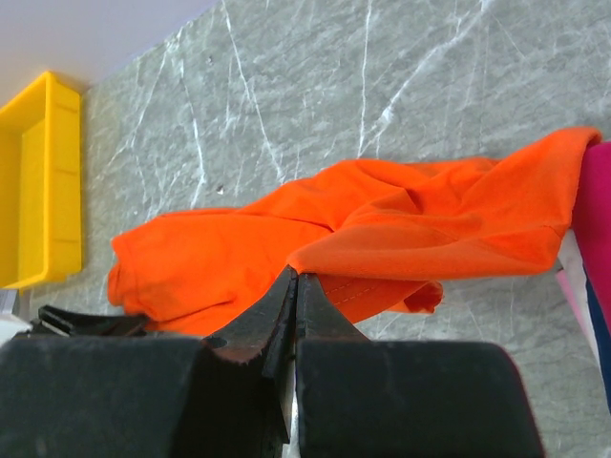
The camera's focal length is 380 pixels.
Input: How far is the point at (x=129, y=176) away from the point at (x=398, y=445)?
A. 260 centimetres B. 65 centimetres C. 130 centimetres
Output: B
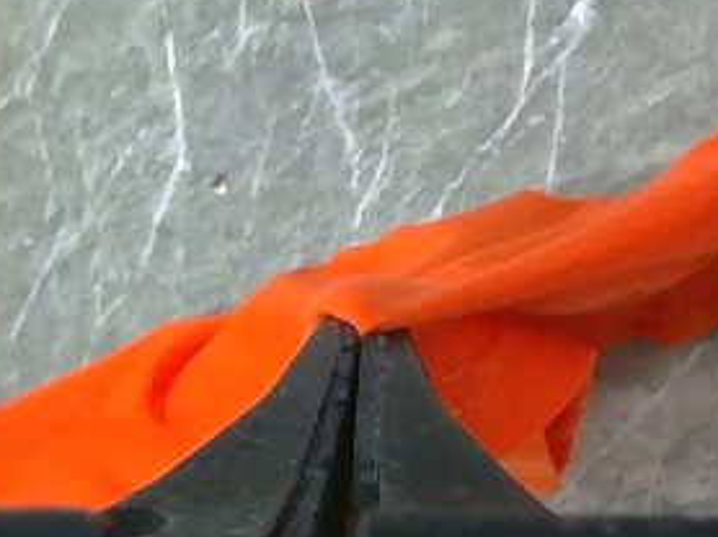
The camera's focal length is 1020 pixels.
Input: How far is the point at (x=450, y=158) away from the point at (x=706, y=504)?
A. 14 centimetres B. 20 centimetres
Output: B
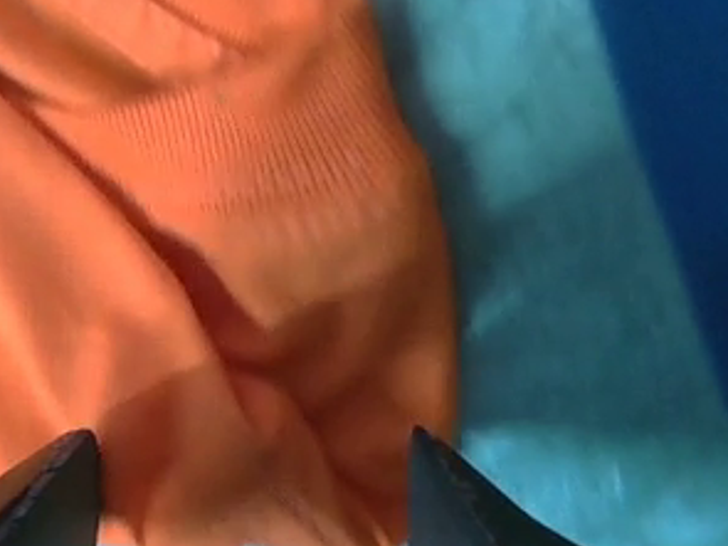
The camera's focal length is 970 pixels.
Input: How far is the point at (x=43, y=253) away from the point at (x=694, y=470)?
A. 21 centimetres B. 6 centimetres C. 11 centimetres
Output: C
